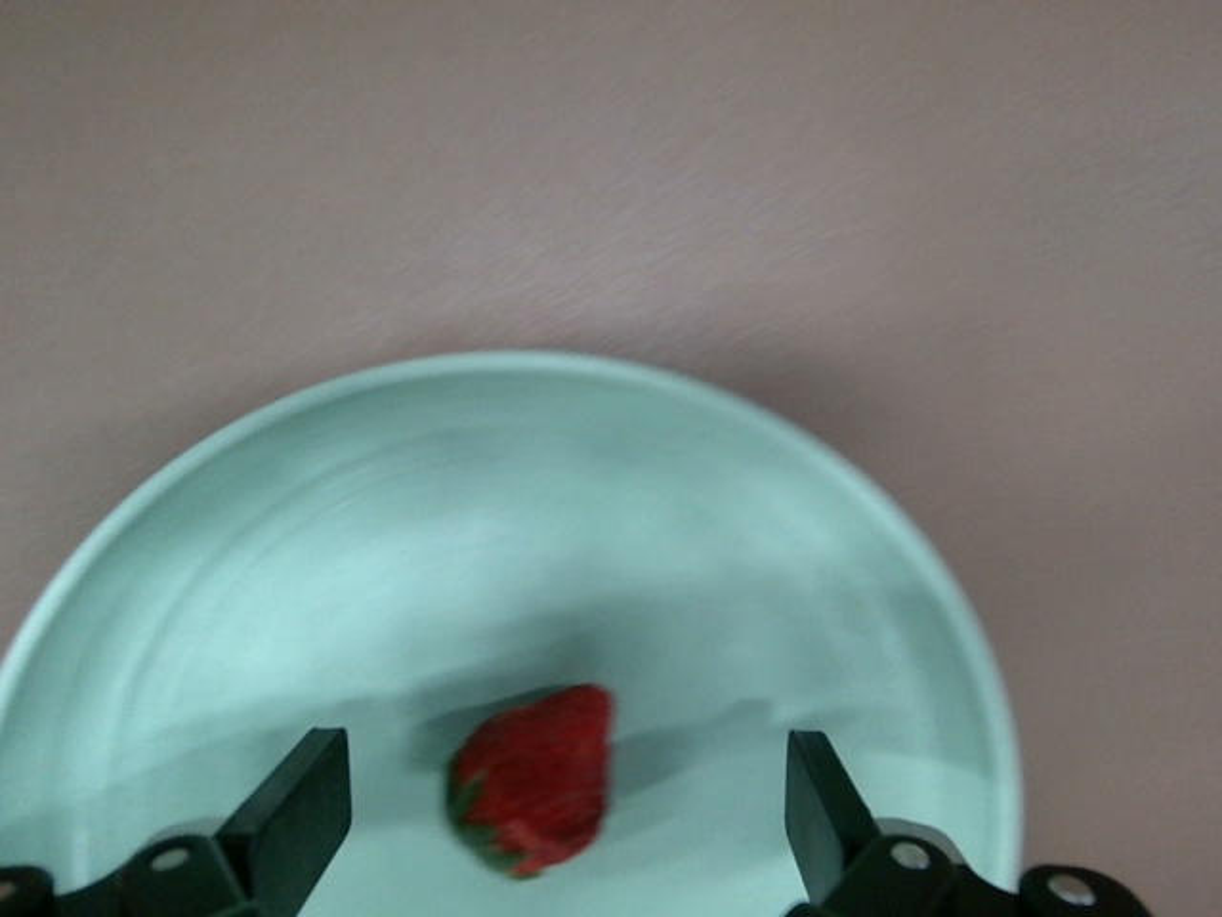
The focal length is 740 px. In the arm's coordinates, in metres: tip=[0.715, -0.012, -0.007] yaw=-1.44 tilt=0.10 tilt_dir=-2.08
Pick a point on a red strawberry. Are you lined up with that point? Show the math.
Red strawberry: at (531, 772)
Where the gripper would land: (570, 746)
Error right in the image ~ -0.008 m
Error up in the image ~ 0.006 m (measured parallel to the ground, though from here the point appears below the landing spot)
Image right, in the arm's axes = (cos(yaw), sin(yaw)) = (cos(-1.44), sin(-1.44)) = (0.130, -0.991)
Image up, in the arm's axes = (-sin(yaw), cos(yaw)) = (0.991, 0.130)
Move = error right * image right + error up * image up = -0.008 * (0.130, -0.991) + 0.006 * (0.991, 0.130) = (0.005, 0.009) m
New position = tip + move = (0.715, -0.012) + (0.005, 0.009) = (0.720, -0.003) m
Distance to move = sqrt(0.005**2 + 0.009**2) = 0.010 m
Lined up (within 0.02 m)? 0.010 < 0.02, so yes
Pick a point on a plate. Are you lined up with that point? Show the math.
Plate: at (422, 543)
Where the gripper would land: (570, 746)
Error right in the image ~ -0.029 m
Error up in the image ~ 0.050 m
Image right, in the arm's axes = (cos(yaw), sin(yaw)) = (cos(-1.44), sin(-1.44)) = (0.130, -0.991)
Image up, in the arm's axes = (-sin(yaw), cos(yaw)) = (0.991, 0.130)
Move = error right * image right + error up * image up = -0.029 * (0.130, -0.991) + 0.050 * (0.991, 0.130) = (0.046, 0.035) m
New position = tip + move = (0.715, -0.012) + (0.046, 0.035) = (0.761, 0.023) m
Distance to move = sqrt(0.046**2 + 0.035**2) = 0.058 m
Lined up (within 0.02 m)? 0.058 >= 0.02, so no
